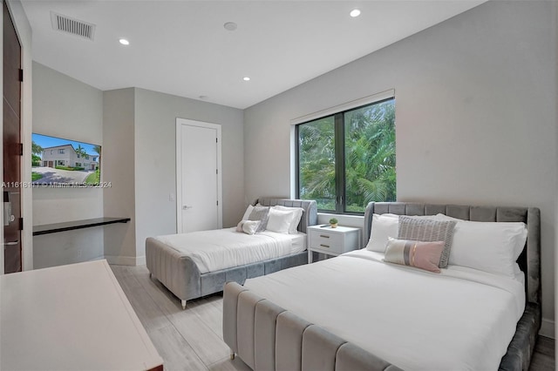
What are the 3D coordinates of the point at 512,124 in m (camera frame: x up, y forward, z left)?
(0.52, 2.21, -1.97)

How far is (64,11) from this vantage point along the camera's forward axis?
2.40 meters

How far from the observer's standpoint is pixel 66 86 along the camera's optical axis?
370 centimetres

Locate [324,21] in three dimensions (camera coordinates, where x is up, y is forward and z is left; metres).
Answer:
(1.59, 2.54, -0.44)

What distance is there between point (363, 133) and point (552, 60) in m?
1.78

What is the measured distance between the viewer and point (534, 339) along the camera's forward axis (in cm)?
185

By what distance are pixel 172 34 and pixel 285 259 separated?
9.53 ft

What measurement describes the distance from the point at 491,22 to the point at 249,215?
359 cm

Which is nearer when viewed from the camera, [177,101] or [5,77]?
[5,77]

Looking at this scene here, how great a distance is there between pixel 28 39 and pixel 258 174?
3460 mm

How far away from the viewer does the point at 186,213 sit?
183 inches

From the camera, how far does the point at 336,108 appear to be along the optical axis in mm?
3623

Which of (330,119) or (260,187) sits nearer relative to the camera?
(330,119)

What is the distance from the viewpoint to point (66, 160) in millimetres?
3633

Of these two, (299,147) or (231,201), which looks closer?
(299,147)

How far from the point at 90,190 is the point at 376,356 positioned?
4509 millimetres

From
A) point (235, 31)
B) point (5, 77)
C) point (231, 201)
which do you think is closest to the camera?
point (5, 77)

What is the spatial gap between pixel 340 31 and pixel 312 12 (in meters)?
0.44

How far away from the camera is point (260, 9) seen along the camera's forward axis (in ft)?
7.75

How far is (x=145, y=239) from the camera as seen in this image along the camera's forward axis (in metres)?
4.21

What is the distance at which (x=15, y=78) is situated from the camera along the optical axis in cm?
219

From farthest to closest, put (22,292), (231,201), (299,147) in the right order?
(231,201) > (299,147) > (22,292)

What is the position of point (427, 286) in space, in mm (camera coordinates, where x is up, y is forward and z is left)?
(-683, 1763, -1000)
